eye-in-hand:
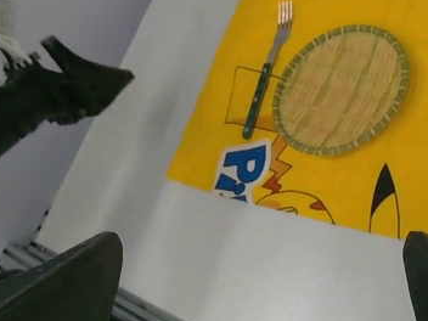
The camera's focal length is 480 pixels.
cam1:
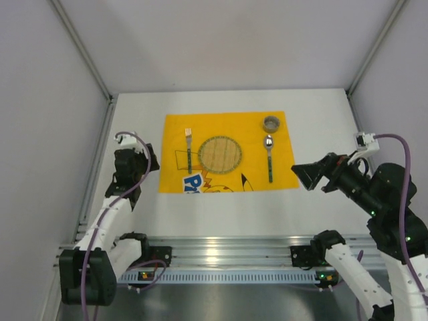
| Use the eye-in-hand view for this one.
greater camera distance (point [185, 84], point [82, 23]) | point [82, 23] |
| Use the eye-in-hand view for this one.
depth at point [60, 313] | 11.0 cm |
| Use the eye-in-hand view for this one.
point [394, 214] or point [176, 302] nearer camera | point [394, 214] |
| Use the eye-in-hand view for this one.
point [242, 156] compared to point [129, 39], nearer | point [242, 156] |
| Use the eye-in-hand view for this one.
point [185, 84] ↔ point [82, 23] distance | 29.9 cm |
